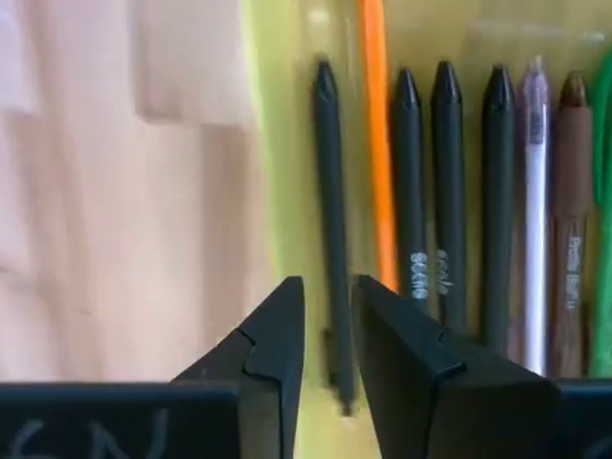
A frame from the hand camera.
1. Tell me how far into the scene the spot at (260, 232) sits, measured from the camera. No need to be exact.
167 millimeters
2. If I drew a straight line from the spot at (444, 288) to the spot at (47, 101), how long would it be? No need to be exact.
169 millimeters
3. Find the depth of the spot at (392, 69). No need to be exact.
140 millimeters
